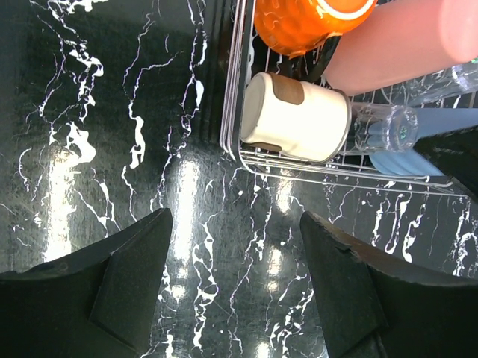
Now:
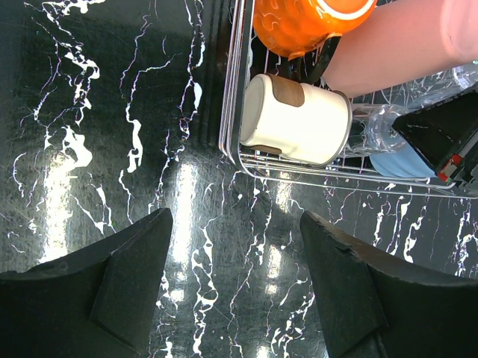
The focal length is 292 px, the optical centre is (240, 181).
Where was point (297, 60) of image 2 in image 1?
[298, 58]
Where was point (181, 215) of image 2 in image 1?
[182, 211]
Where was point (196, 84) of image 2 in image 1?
[197, 82]
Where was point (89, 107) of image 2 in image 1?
[93, 104]
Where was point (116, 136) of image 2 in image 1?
[119, 132]
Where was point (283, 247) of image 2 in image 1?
[283, 243]
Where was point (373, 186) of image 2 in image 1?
[373, 183]
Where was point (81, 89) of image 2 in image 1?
[85, 86]
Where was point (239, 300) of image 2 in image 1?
[239, 295]
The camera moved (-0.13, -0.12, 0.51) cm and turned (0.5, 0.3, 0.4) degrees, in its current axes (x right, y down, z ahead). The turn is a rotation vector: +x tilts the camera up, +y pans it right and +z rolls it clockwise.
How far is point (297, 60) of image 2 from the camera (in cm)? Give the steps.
Match in image 1: (298, 58)
Lens distortion: small
Without the rotation = (298, 58) rotated by (-0.5, -0.3, -0.4) degrees = (295, 61)
Shift in x = 295 - 297 = -2 px, too small to triangulate
Depth ≈ 30.4 cm
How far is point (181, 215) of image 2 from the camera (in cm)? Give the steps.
Match in image 1: (182, 211)
Lens distortion: small
Without the rotation = (182, 211) rotated by (-0.5, -0.3, -0.4) degrees = (181, 214)
Shift in y = 214 - 215 = -1 px, too small to triangulate
Depth ≈ 31.6 cm
